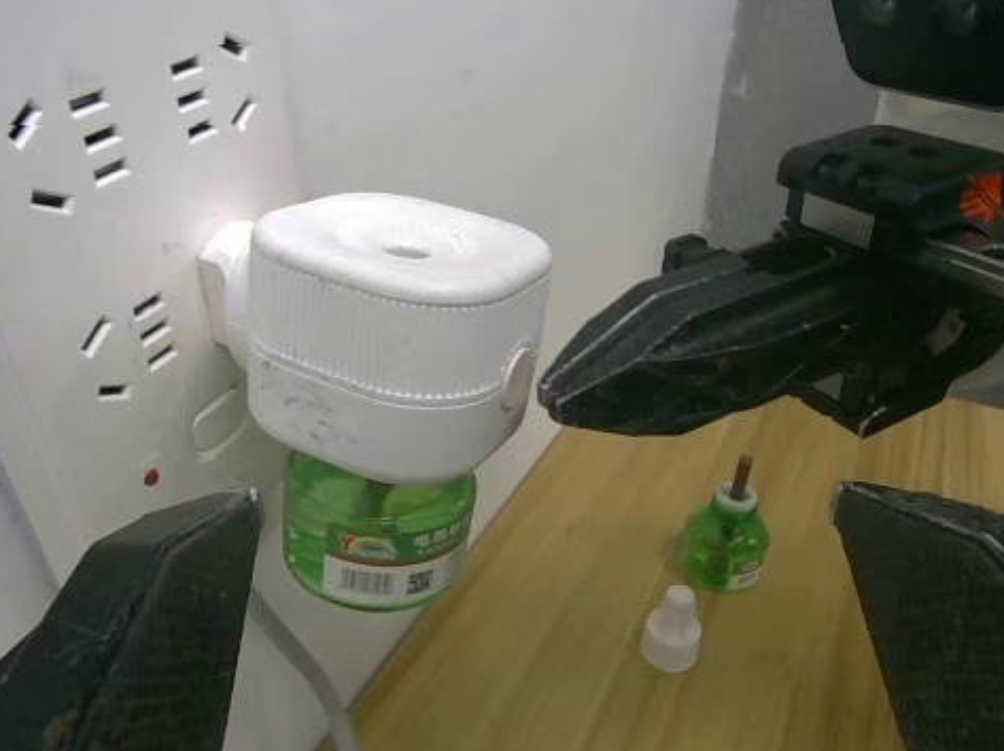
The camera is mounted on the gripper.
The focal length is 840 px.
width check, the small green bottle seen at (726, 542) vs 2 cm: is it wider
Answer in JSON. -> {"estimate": true}
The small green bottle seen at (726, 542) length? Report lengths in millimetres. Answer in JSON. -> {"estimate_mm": 70}
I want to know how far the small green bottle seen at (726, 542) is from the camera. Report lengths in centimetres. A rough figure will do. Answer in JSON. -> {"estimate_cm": 41}
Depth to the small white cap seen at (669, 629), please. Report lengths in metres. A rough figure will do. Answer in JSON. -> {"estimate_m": 0.37}
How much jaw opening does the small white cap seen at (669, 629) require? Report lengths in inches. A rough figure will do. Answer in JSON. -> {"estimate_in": 1}
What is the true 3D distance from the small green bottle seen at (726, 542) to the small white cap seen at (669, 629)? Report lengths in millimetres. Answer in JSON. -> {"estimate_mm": 64}
